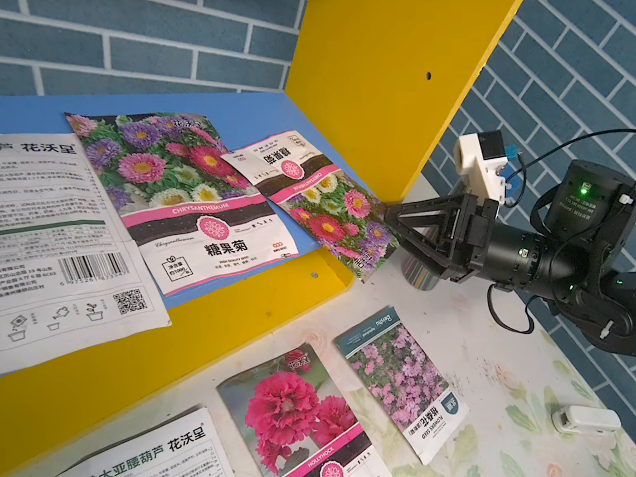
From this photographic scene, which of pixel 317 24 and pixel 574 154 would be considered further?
pixel 574 154

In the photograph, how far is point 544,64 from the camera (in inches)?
24.28

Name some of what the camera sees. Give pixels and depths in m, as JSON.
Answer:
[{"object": "overlapped packet", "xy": [204, 203], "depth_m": 0.329}]

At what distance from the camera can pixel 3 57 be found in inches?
17.32

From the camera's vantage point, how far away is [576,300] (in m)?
0.294

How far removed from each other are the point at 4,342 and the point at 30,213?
0.281 feet

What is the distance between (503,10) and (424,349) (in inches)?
14.54

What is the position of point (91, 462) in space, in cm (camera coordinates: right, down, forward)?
(-17.6, 16.7, 31.4)

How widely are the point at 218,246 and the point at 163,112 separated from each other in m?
0.150

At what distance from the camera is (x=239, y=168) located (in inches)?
14.71

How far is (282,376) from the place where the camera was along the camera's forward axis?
1.333 ft

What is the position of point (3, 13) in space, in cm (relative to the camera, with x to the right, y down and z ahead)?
(-27.0, -18.2, 41.9)

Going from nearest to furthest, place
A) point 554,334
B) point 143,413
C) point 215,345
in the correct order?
point 143,413 < point 215,345 < point 554,334

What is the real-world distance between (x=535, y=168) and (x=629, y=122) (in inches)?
6.06

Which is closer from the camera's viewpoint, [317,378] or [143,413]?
[143,413]

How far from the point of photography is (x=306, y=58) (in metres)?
0.460

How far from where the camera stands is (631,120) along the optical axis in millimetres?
518

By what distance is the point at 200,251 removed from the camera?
0.296 m
